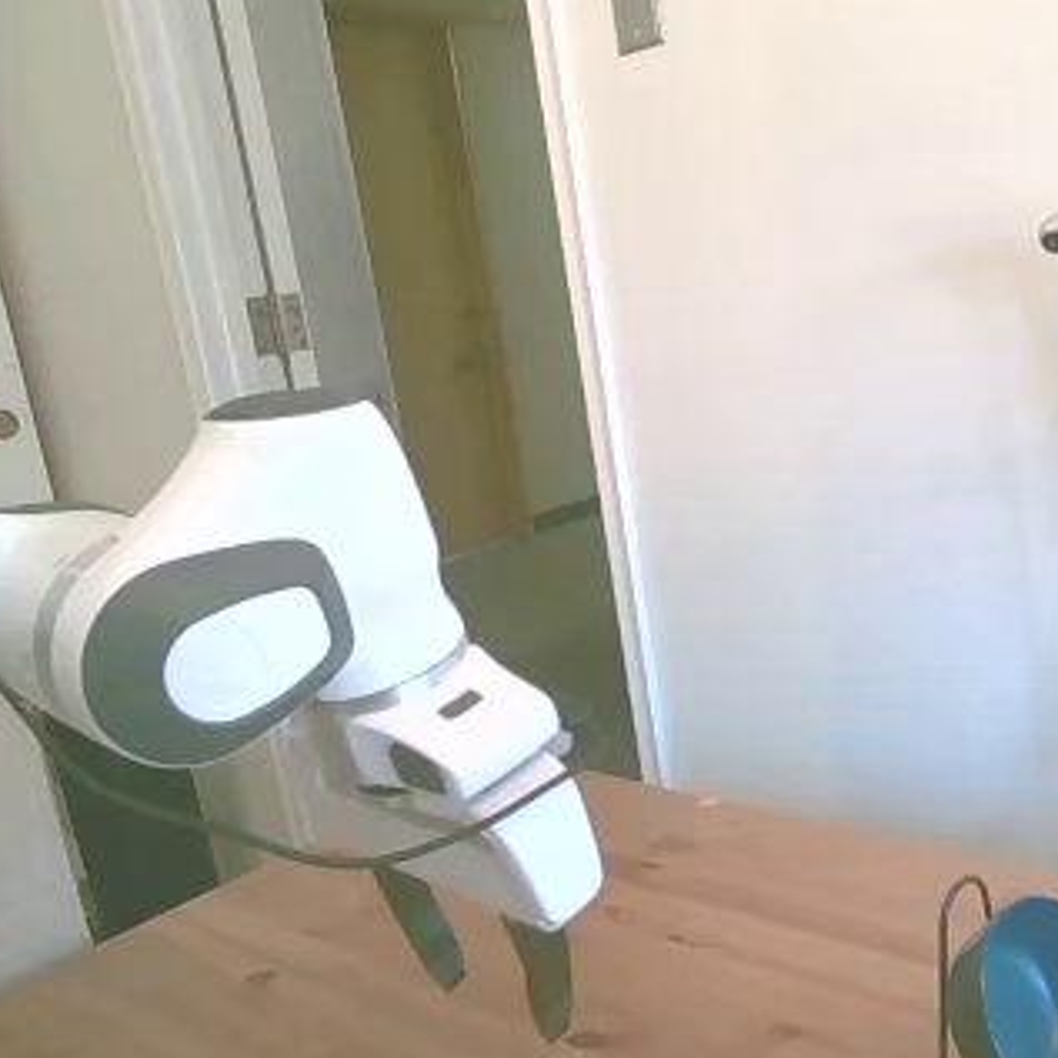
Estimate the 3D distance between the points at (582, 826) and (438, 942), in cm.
17.5
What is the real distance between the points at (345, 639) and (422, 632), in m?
0.05
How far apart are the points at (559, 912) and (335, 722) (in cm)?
13.4
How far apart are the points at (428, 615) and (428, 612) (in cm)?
0.2
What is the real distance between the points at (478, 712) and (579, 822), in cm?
6.9
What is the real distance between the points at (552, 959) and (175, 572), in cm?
27.9
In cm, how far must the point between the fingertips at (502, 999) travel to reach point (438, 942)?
4.8
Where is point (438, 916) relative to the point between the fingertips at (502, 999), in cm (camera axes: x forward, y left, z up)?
1.1, 3.7, 4.3
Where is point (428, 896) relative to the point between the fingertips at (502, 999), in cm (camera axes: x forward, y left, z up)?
0.4, 4.1, 5.6
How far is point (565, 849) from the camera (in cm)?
60.2
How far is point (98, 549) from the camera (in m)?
0.54
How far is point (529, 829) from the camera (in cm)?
58.8
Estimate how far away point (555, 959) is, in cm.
66.8
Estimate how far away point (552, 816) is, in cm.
59.7
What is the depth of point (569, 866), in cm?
60.4
